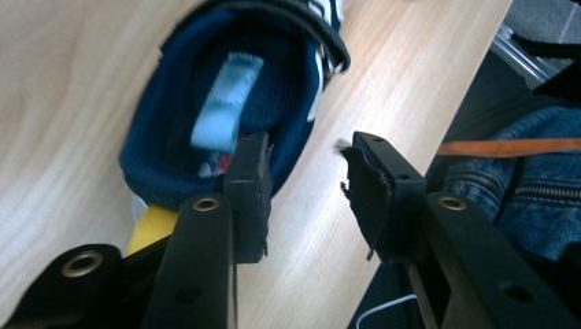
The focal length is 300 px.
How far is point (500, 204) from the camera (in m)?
0.26
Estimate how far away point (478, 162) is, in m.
0.28
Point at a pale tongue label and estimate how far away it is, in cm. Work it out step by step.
Location: (214, 132)
Endpoints: (207, 96), (242, 107)
Span in the image = sqrt((242 - 207)^2 + (107 - 96)^2) = 37 px
True span ≈ 1.8 cm
Depth = focal length * true span / span in the image = 300 * 1.8 / 37 = 14.6 cm
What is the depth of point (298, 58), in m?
0.15
